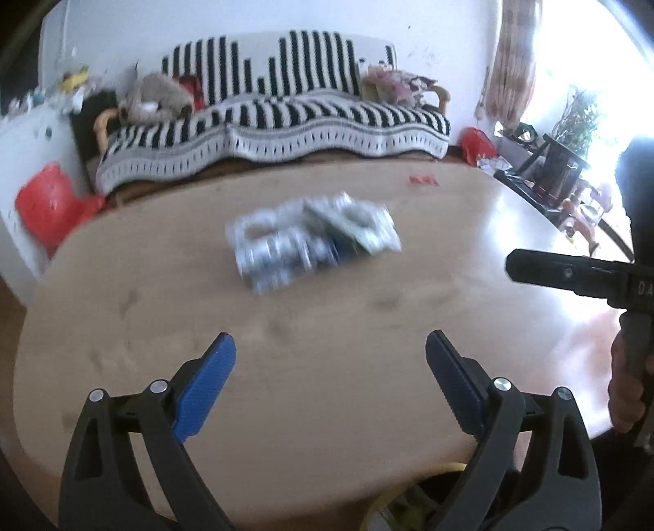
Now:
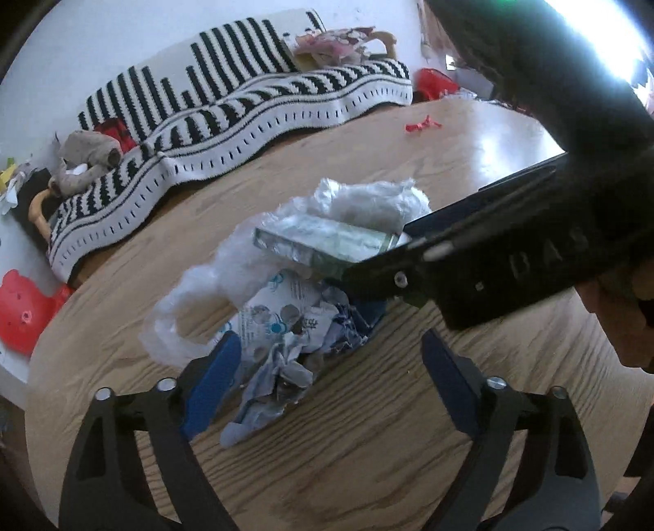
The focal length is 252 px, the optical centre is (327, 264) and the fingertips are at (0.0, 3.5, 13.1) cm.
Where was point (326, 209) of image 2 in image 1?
[338, 208]
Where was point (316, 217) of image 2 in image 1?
[332, 209]
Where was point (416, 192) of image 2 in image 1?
[387, 215]
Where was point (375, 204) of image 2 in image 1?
[363, 214]
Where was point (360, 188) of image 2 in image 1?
[359, 204]
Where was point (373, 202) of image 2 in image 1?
[363, 213]
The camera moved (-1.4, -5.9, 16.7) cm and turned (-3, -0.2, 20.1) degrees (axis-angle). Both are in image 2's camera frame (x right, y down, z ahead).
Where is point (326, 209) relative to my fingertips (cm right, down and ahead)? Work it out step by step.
Same point in image 1: (338, 208)
Lens distortion: too large to triangulate
Estimated depth ≈ 18.9 cm
Right of the camera = (x - centre x) × depth / focal length = (326 - 327) × 18.9 / 252 = -0.1 cm
Down from the camera = (y - centre y) × depth / focal length = (209 - 264) × 18.9 / 252 = -4.1 cm
Offset = (right, down, depth) - fingertips = (-0.1, -4.1, 18.9) - (0.0, 3.5, 13.1) = (-0.1, -7.6, 5.8) cm
Between the fingers? no
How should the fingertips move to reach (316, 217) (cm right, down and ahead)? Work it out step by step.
Same point in image 1: (332, 209)
Lens distortion: small
With the camera's turn undone = (332, 209) rotated by (3, 0.2, -20.1) degrees = (311, 197)
Parallax in y = 197 - 217 = -20 px
Pixels from centre = 197 - 264 = -67 px
Depth = (focal length × move down - pixels from centre × move ahead) / parallax = (252 × (-5.9) - (-67) × 16.7) / (-20) = (-1486.8 - (-1118.9)) / (-20) = -367.9 / (-20) = 18.4 cm
Right of the camera = (x - centre x) × depth / focal length = (316 - 327) × 18.4 / 252 = -0.8 cm
Down from the camera = (y - centre y) × depth / focal length = (217 - 264) × 18.4 / 252 = -3.4 cm
Offset = (right, down, depth) - fingertips = (-0.8, -3.4, 18.4) - (0.0, 3.5, 13.1) = (-0.8, -6.9, 5.3) cm
Between the fingers? no
